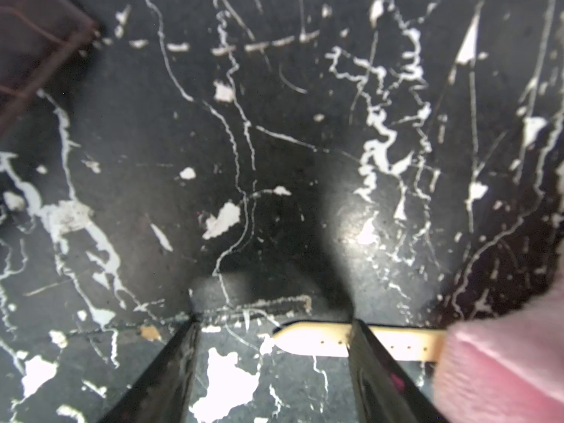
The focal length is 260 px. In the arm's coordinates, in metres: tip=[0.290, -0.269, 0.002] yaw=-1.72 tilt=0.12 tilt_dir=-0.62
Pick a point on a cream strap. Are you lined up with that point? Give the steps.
Cream strap: at (315, 344)
Going straight down, the gripper lands at: (275, 320)
Offset right in the image ≈ 0.017 m
Offset up in the image ≈ -0.010 m
Image right, in the arm's axes = (cos(yaw), sin(yaw)) = (cos(-1.72), sin(-1.72)) = (-0.149, -0.989)
Image up, in the arm's axes = (-sin(yaw), cos(yaw)) = (0.989, -0.149)
Move = offset right · image right + offset up · image up = 0.017 · (-0.149, -0.989) + (-0.010) · (0.989, -0.149) = (-0.012, -0.015) m
New position = tip + move = (0.290, -0.269) + (-0.012, -0.015) = (0.278, -0.284) m
Distance to move = √((-0.012)² + (-0.015)²) = 0.019 m
Lined up (within 0.02 m)? 0.019 < 0.02, so yes
